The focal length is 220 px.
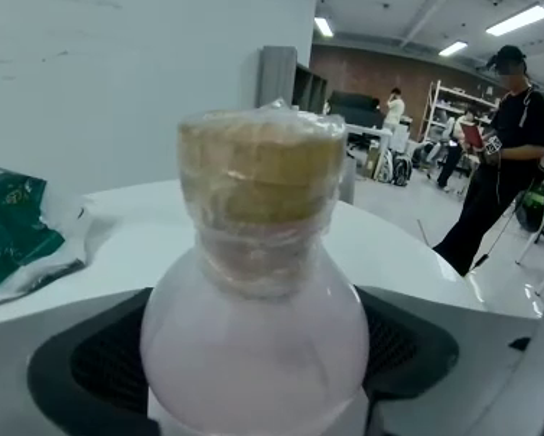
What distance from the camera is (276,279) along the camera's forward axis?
0.240 ft

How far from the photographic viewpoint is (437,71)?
3.571 m

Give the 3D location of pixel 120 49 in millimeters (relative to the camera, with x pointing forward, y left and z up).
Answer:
(259, 264, 289)

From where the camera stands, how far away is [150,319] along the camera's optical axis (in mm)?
77

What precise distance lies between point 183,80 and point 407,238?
1.791ft

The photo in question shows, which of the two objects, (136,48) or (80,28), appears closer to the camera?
(80,28)

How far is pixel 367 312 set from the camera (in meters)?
0.088

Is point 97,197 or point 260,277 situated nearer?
point 260,277

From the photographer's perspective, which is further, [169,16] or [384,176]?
[384,176]

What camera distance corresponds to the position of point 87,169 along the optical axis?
299 millimetres

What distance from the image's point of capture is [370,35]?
137.37 inches

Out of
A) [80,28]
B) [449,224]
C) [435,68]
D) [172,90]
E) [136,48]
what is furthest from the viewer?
[435,68]

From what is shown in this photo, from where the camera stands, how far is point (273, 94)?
76.9 cm

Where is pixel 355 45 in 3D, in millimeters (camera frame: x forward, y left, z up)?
(3694, -1902, 3618)

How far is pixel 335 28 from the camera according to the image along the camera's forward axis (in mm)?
3481

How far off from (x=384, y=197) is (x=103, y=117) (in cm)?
298.7

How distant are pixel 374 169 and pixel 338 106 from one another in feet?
3.721

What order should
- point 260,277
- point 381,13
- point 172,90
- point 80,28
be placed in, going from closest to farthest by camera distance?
point 260,277 → point 80,28 → point 172,90 → point 381,13

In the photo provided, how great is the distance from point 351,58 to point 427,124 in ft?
7.392

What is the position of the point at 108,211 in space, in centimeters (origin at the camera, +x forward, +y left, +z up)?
(20.8, 18.2, 0.2)

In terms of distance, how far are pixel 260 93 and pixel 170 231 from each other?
0.780 metres

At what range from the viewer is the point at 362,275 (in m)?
0.189

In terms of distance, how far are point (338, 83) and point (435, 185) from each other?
286.6 cm
